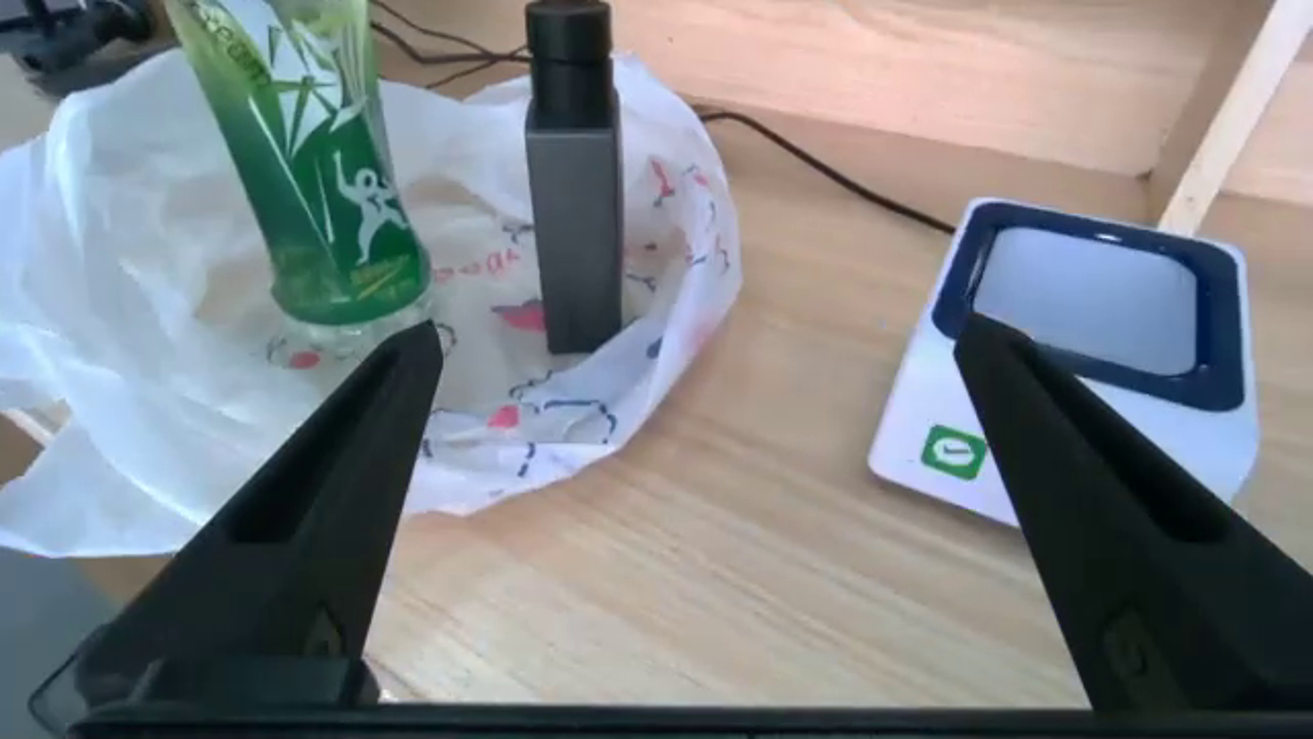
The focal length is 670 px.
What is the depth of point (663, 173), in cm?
37.3
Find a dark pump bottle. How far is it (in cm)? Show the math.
Location: (573, 181)
Opposite edges: (529, 178), (619, 174)
Size in the image = √((619 − 529)² + (178 − 174)²) = 90 px
True size ≈ 3.5 cm
Distance = focal length × true size / size in the image = 670 × 3.5 / 90 = 26.1 cm
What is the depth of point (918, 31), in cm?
47.3
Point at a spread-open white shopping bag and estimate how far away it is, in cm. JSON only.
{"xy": [124, 247], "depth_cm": 24.3}
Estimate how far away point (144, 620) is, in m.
0.064
